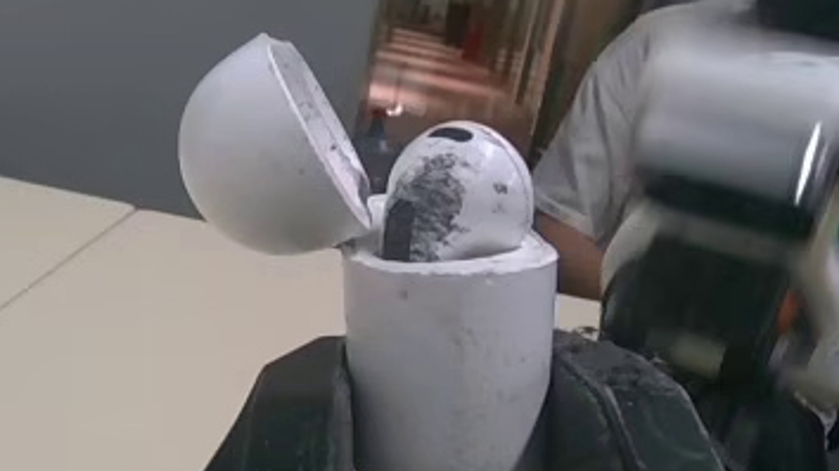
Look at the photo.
1. Would a 3 cm slot accommodate the lid widthwise?
yep
2. Ignore everything else; how wide is the earbud, in centimeters?
Probably around 1.3 cm.
3. What depth would a depth sensor at the camera report for the lid, in centimeters?
That's 8.1 cm.
4. Compute the norm of the vector from the lid at x=271, y=171 to the earbud at x=460, y=183. Report lengths in centimeters.
Approximately 1.7 cm.
5. How far back from the lens is the earbud, in centimeters?
Around 8.3 cm.
